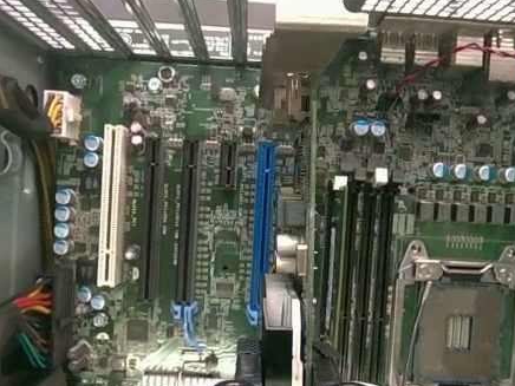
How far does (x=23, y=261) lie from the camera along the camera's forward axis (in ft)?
0.78

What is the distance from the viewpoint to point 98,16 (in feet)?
0.65

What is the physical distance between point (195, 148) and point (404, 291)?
142 mm

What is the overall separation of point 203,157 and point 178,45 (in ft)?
0.20

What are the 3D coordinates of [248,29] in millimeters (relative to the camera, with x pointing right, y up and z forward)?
(-4, 72, 207)

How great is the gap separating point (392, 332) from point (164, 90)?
0.19 metres

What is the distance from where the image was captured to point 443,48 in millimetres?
248

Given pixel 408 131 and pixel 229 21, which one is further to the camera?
pixel 408 131

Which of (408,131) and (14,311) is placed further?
(408,131)

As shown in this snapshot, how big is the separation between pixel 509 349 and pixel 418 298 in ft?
0.20

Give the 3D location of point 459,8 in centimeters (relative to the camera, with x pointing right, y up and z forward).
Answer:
(9.2, 8.4, 21.3)

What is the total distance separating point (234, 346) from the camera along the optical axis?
0.26 metres

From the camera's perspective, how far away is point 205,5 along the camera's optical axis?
181 mm

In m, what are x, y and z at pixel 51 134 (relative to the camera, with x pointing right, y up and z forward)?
(-0.095, 0.027, 0.216)

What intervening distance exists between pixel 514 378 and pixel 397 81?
0.599ft

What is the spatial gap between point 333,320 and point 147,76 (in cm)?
17.1

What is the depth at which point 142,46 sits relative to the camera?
239 mm

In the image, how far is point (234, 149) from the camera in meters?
0.26

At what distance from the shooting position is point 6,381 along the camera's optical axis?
19.7 centimetres

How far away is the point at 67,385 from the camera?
244mm

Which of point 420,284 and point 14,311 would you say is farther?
point 420,284
